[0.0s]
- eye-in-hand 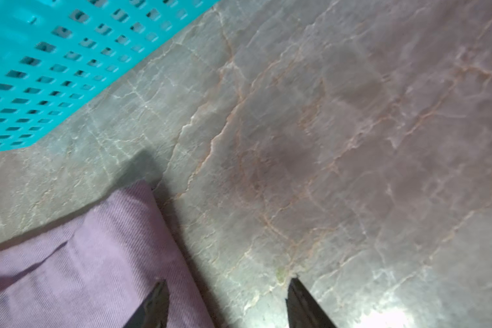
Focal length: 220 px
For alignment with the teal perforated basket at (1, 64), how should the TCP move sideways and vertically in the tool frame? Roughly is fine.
left: 94 mm, up: 84 mm

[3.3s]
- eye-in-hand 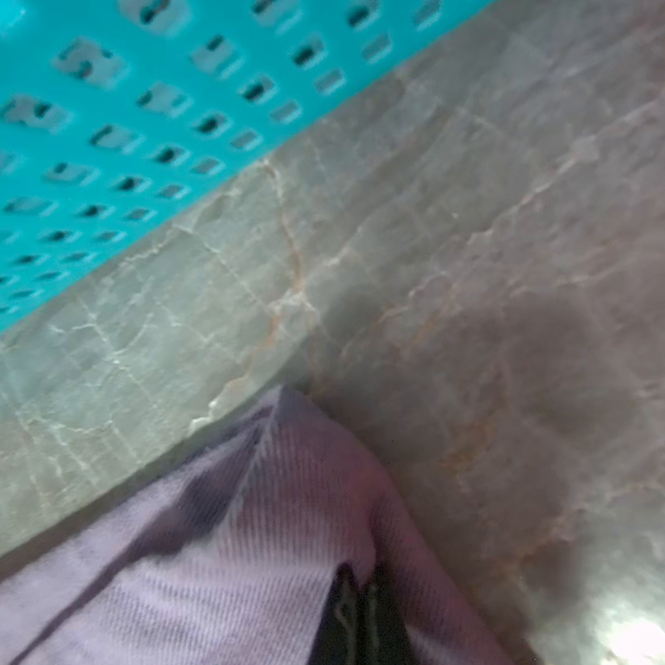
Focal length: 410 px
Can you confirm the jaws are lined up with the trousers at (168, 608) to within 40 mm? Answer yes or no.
no

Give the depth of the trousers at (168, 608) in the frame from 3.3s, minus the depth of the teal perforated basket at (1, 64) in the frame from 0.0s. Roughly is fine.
33 mm

